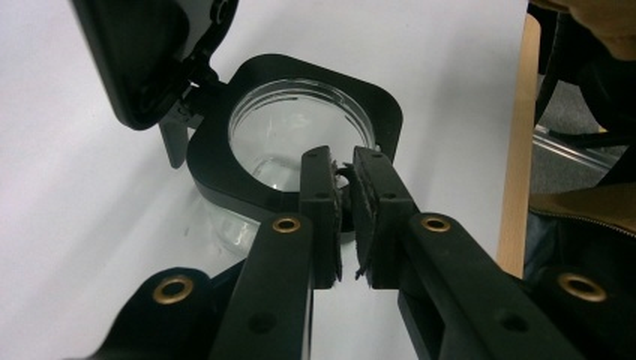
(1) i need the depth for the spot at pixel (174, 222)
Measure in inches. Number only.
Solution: 7.3
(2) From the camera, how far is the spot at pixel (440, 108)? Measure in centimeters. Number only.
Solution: 26.4
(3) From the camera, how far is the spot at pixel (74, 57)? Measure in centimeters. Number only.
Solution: 24.0
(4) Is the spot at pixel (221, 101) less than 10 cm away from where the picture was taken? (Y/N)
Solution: N.
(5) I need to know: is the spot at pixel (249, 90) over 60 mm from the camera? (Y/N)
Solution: Y.
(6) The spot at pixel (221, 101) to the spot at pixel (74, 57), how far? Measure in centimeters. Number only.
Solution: 19.0
